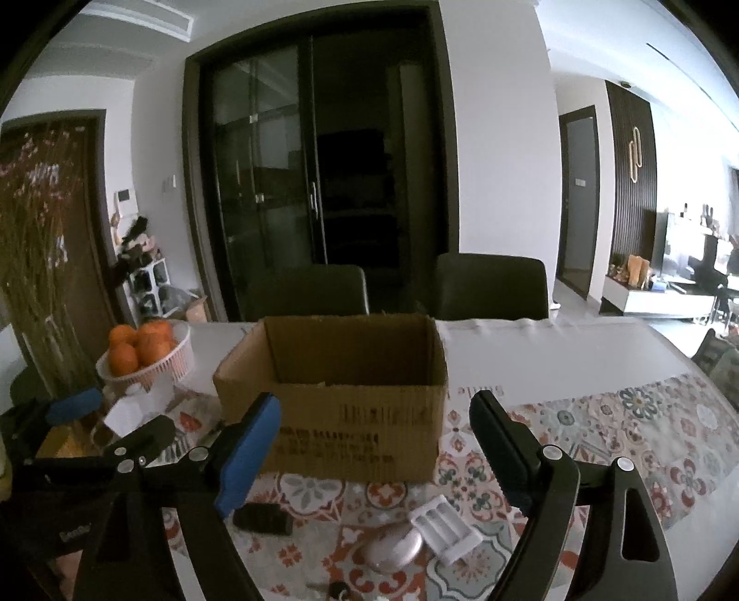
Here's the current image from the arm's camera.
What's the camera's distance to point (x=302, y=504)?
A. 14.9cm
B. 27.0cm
B
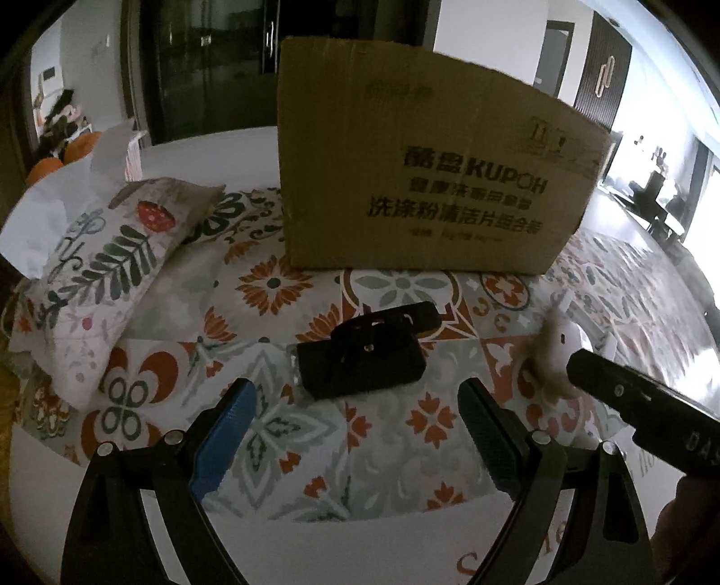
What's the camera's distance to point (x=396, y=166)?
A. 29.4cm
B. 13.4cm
B
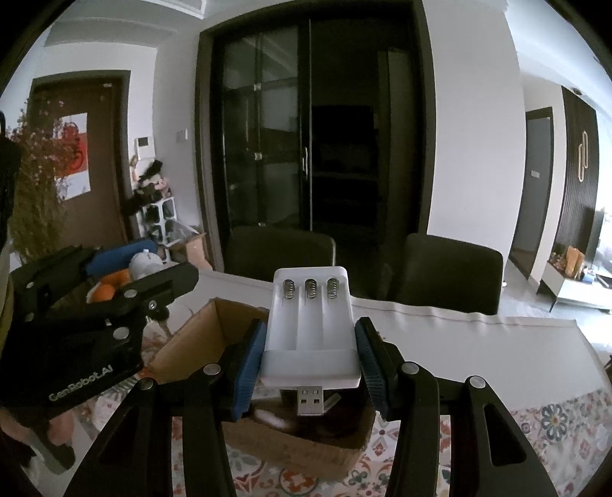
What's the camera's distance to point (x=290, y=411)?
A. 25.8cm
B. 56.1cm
A
